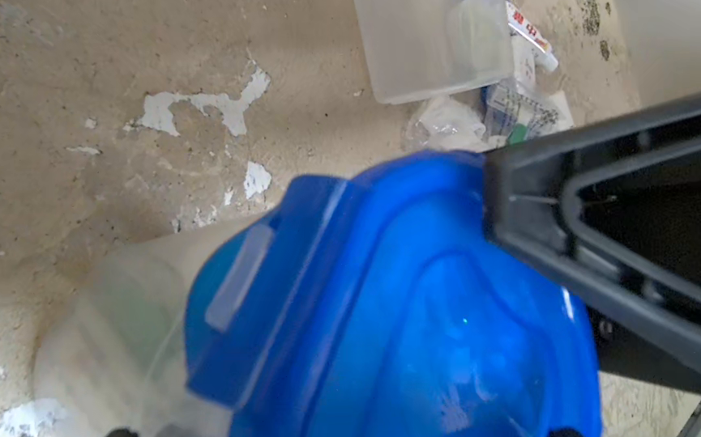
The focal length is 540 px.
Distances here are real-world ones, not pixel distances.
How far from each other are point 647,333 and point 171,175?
0.564 feet

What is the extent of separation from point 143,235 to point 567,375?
6.10 inches

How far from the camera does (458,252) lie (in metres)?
0.10

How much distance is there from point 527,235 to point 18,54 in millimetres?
177

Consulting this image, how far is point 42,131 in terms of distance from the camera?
186mm

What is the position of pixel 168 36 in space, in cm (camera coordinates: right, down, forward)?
(-7.4, -7.0, 21.7)

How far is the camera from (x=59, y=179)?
188mm

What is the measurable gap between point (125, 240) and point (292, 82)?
0.10m

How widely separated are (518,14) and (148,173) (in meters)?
0.28

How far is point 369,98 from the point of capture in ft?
0.95

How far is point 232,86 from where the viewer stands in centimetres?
23.6

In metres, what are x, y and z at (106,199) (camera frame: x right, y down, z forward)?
(-0.088, -0.007, 0.198)

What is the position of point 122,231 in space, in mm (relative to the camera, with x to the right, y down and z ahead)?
(-83, 4, 201)

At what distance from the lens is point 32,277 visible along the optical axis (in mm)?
182

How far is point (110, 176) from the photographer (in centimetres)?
20.0

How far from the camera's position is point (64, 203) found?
0.620 ft

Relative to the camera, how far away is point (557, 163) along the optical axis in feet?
0.32

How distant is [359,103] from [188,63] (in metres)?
0.10
